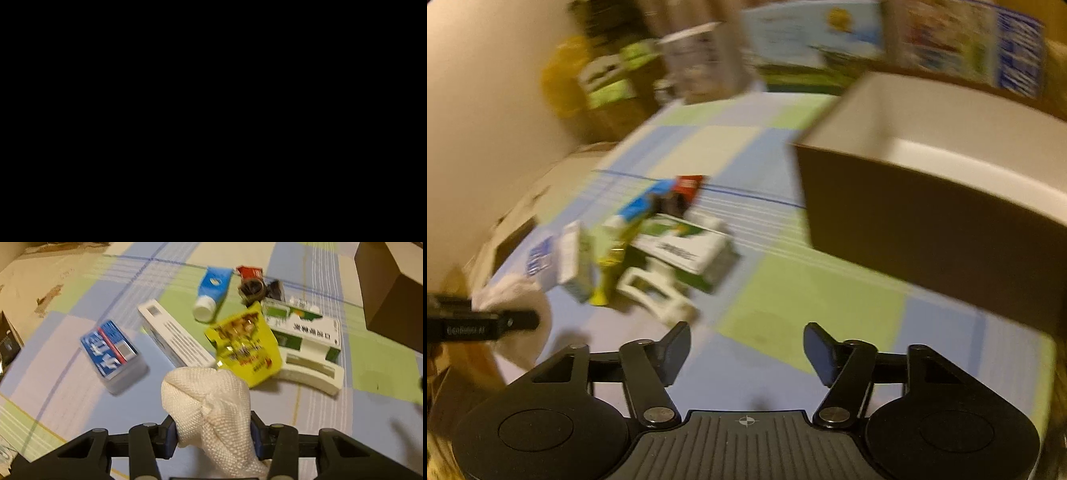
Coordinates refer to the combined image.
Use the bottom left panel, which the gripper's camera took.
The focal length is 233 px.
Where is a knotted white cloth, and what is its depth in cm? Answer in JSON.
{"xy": [209, 410], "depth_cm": 12.4}
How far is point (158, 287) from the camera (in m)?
0.358
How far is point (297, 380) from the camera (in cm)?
25.5
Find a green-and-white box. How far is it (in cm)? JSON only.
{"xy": [307, 330], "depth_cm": 27.2}
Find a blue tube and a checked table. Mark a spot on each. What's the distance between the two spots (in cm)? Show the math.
Blue tube: at (212, 292), depth: about 32.1 cm
Checked table: at (65, 385), depth: about 25.5 cm
Difference across the image: about 23.0 cm
Depth difference = 32.1 - 25.5 = 6.6 cm
Distance = sqrt(difference across the image^2 + depth difference^2) = sqrt(23.0^2 + 6.6^2) = 23.9 cm
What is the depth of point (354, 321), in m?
0.326
